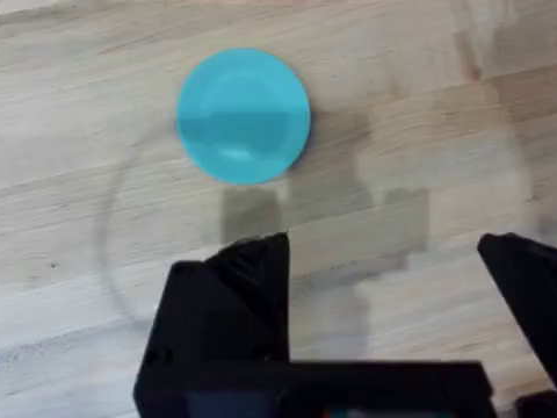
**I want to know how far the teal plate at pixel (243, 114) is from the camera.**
371 mm

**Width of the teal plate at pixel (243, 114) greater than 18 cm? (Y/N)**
N

